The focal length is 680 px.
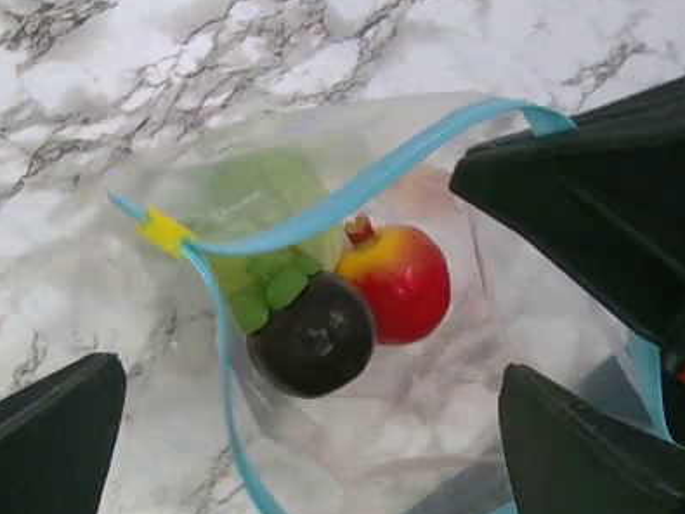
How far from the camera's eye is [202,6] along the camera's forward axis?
44.5 cm

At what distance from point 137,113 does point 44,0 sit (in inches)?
3.30

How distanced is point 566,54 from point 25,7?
0.400 meters

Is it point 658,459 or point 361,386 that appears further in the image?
point 361,386

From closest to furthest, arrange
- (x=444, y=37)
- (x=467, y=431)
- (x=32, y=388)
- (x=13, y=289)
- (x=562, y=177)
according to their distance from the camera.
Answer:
(x=32, y=388)
(x=562, y=177)
(x=13, y=289)
(x=467, y=431)
(x=444, y=37)

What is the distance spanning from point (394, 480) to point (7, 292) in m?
0.268

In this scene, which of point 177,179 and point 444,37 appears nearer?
point 177,179

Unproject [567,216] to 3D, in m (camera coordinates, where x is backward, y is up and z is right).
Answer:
(-0.199, 0.012, 0.065)

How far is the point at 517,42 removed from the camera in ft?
1.777

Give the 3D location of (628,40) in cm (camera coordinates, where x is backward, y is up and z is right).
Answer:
(-58.8, 18.3, 24.3)

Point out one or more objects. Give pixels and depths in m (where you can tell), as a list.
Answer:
- dark purple fruit [313, 336]: 0.300 m
- yellow slider [167, 231]
- red fruit [397, 282]

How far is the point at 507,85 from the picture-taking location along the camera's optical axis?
0.531 m

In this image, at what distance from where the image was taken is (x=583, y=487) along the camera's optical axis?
96 mm

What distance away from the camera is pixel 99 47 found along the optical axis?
41.6cm

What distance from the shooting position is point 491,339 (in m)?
0.493

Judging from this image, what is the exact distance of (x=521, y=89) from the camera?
53.6cm

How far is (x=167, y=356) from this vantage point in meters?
0.404

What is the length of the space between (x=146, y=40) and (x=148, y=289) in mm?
155
